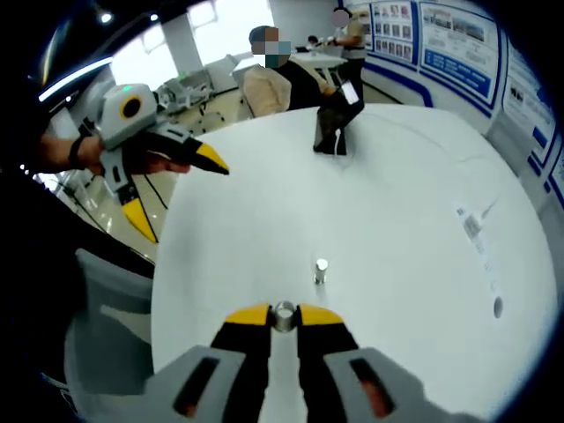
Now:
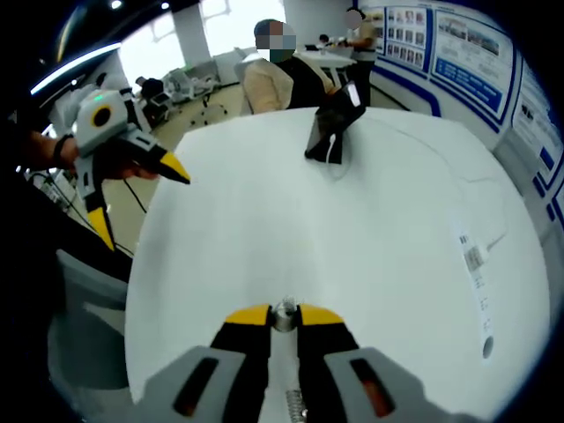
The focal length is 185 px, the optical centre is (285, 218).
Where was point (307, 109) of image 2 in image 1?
[308, 109]
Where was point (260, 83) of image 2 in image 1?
[259, 87]
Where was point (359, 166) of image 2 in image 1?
[363, 157]
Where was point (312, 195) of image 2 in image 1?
[324, 183]
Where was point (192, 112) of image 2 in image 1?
[189, 121]
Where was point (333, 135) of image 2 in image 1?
[338, 129]
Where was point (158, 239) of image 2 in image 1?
[181, 235]
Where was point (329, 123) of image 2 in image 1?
[330, 122]
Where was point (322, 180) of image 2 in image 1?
[330, 171]
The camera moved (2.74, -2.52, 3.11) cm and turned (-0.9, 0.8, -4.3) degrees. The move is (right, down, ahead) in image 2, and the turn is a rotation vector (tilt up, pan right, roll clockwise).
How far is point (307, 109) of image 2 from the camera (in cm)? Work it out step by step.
In image 1: (308, 109)
Lens distortion: too large to triangulate
Estimated depth ≈ 47.6 cm
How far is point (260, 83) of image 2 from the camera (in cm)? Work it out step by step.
In image 1: (259, 87)
Lens distortion: too large to triangulate
Estimated depth ≈ 63.6 cm
